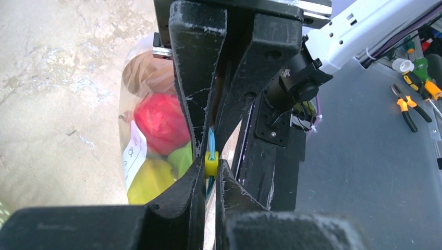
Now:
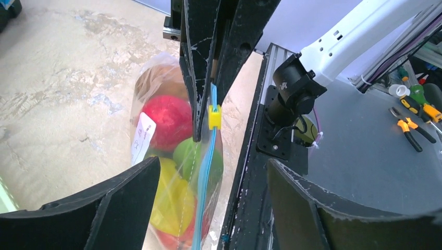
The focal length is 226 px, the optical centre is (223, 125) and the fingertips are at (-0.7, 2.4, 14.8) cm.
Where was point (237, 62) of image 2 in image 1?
[240, 109]
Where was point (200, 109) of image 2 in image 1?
[200, 152]
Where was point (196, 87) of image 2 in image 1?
[194, 133]
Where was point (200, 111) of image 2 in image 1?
[199, 154]
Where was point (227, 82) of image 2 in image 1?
[229, 127]
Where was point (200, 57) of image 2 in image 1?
[197, 106]
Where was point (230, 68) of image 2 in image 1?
[232, 115]
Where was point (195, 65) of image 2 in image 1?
[191, 114]
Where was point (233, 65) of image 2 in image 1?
[236, 112]
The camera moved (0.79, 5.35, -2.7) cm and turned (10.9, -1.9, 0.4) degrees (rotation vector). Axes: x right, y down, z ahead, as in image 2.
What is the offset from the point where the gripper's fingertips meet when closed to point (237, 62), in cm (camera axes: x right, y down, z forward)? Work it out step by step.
Match in image 1: (240, 109)
Lens distortion: small
Corrected for the turn = (240, 109) rotated by (-10.9, 1.9, -0.4) degrees = (248, 152)
Disparity in y = 152 − 62 = 90 px
Pixels from centre = 152 − 125 = 27 px
Depth = (focal length × move down − pixels from centre × move ahead) / disparity = (226 × 5.35 − 27 × (-2.7)) / 90 = (1209.1 − (-72.9)) / 90 = 1282 / 90 = 14.2 cm
Right of the camera = (x − centre x) × depth / focal length = (237 − 223) × 14.2 / 226 = 0.9 cm
Down from the camera = (y − centre y) × depth / focal length = (62 − 125) × 14.2 / 226 = -4.0 cm
Offset = (right, down, depth) − fingertips = (0.9, -4.0, 14.2) − (-0.7, 2.4, 14.8) = (1.6, -6.4, -0.6) cm
Between the fingers? no
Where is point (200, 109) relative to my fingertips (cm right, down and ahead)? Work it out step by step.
Match in image 1: (200, 152)
Lens distortion: small
Corrected for the turn = (200, 152) rotated by (-10.9, 1.9, -0.4) degrees = (207, 197)
Disparity in y = 197 − 109 = 88 px
Pixels from centre = 197 − 125 = 72 px
Depth = (focal length × move down − pixels from centre × move ahead) / disparity = (226 × 5.35 − 72 × (-2.7)) / 88 = (1209.1 − (-194.4)) / 88 = 1403.5 / 88 = 15.9 cm
Right of the camera = (x − centre x) × depth / focal length = (200 − 223) × 15.9 / 226 = -1.6 cm
Down from the camera = (y − centre y) × depth / focal length = (109 − 125) × 15.9 / 226 = -1.1 cm
Offset = (right, down, depth) − fingertips = (-1.6, -1.1, 15.9) − (-0.7, 2.4, 14.8) = (-0.9, -3.5, 1.1) cm
Between the fingers? no
